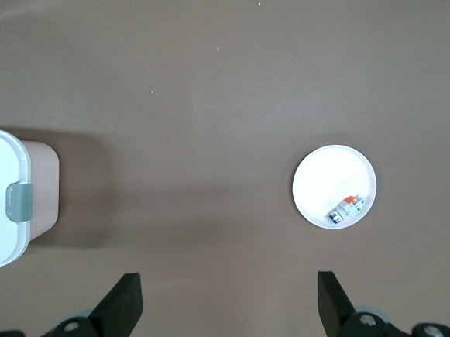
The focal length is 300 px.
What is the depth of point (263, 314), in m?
0.688
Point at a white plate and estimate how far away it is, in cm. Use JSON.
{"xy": [334, 173], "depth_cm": 65.8}
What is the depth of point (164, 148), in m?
0.650
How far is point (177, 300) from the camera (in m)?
0.680
